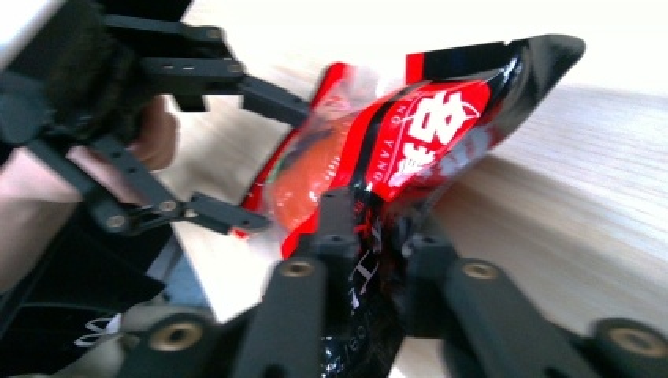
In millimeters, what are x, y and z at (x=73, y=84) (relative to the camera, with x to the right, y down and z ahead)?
(-117, -47, 153)

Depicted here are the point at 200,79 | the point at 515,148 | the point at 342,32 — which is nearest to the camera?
the point at 515,148

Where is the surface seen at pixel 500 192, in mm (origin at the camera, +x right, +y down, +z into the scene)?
(59, 1, 121)

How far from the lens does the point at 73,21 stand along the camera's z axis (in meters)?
0.14

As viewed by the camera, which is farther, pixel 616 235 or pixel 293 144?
pixel 293 144

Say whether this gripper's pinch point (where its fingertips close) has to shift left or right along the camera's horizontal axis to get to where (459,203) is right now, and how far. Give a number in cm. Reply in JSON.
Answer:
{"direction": "right", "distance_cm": 3.9}

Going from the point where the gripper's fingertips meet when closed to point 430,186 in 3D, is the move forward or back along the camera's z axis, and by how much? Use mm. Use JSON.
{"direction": "back", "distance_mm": 28}

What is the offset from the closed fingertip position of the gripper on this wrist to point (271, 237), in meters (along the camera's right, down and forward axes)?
(-0.044, 0.021, 0.081)

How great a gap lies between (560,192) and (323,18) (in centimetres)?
20.3

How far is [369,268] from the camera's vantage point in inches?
3.30

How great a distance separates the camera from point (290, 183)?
140 millimetres

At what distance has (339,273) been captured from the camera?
7.2cm

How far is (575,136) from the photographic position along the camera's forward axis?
112 millimetres

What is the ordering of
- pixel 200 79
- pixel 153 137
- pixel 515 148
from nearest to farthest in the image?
1. pixel 515 148
2. pixel 200 79
3. pixel 153 137

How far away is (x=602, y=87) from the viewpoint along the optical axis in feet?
0.37

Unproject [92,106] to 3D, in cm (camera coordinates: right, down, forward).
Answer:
(-11.2, -3.8, 15.7)

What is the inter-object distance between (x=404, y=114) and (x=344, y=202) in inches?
1.13

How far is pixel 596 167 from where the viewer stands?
106mm

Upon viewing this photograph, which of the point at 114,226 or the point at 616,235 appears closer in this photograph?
the point at 616,235

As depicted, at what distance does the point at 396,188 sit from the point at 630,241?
68mm

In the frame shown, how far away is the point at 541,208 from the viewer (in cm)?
11.1

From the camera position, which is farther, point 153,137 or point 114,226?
point 153,137

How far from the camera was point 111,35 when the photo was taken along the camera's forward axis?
16.9 cm

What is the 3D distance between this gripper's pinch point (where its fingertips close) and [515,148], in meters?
0.06

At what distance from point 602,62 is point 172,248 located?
1.58 m

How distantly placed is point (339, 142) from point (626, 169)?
86 millimetres

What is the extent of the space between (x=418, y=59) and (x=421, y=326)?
0.255 feet
